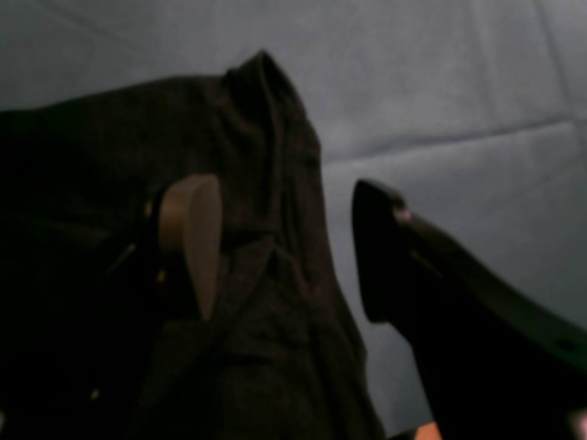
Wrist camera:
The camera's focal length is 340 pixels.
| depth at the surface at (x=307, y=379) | 0.189 meters |
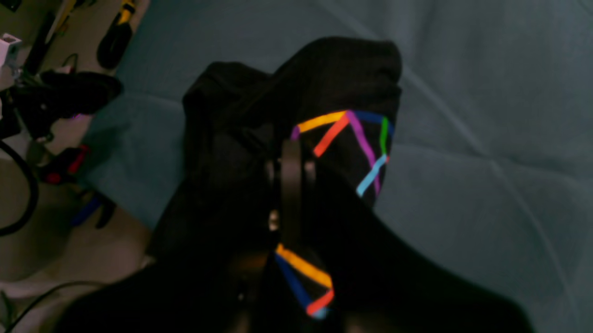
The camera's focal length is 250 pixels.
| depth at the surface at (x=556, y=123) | 0.151 meters |
